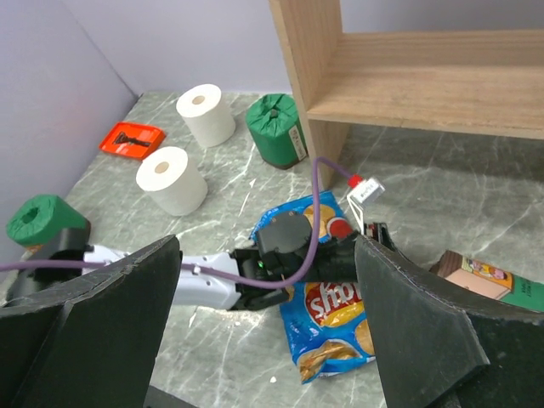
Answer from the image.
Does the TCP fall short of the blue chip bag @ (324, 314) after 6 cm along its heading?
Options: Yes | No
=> Yes
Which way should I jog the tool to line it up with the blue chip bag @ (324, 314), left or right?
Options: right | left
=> right
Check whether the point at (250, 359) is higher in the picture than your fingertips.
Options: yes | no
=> no
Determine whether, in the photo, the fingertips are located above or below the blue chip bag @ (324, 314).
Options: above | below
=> above
